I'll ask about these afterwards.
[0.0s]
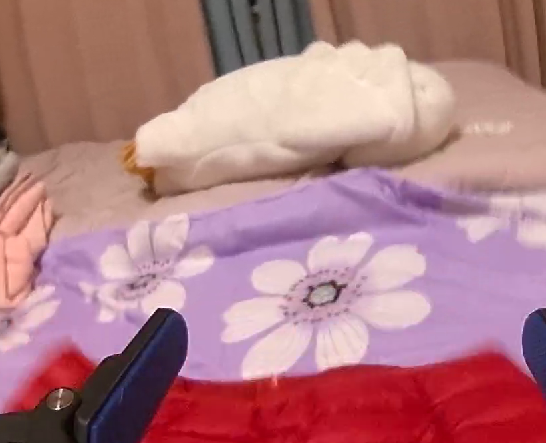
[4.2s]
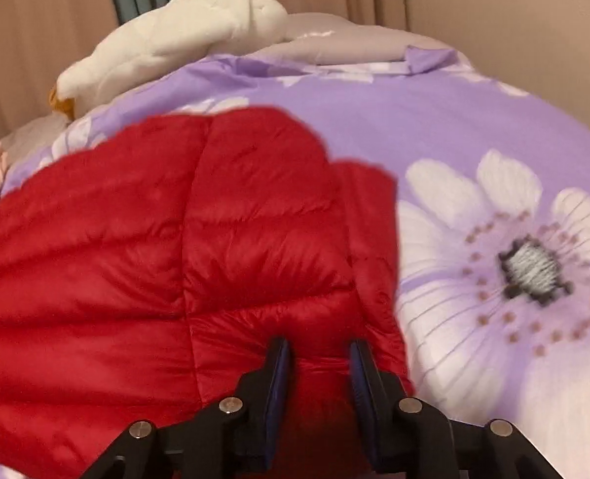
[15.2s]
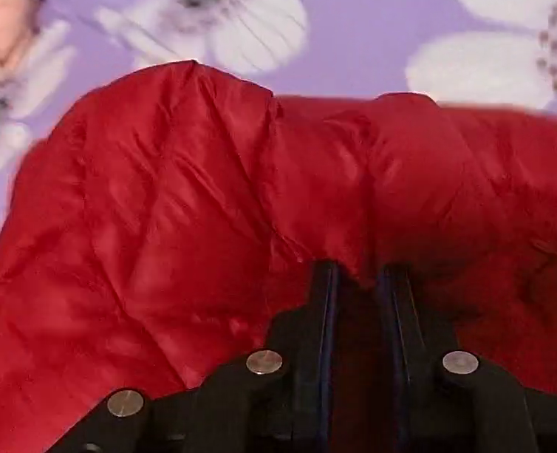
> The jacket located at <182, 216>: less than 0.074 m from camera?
No
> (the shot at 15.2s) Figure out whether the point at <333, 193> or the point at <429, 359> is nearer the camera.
point at <429, 359>
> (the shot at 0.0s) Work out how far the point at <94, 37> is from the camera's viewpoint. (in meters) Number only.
1.357
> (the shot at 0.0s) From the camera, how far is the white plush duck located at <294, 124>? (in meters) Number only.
0.621
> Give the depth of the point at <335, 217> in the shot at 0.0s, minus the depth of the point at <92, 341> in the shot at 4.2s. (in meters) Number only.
0.467
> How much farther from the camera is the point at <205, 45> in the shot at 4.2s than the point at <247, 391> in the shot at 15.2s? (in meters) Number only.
0.433
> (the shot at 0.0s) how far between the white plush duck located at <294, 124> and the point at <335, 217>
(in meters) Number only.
0.161
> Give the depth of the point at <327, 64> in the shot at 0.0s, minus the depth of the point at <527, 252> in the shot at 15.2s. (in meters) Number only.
0.531
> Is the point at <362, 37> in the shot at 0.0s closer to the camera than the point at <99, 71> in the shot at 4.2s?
No
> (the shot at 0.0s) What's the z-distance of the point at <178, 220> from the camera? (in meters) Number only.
0.656
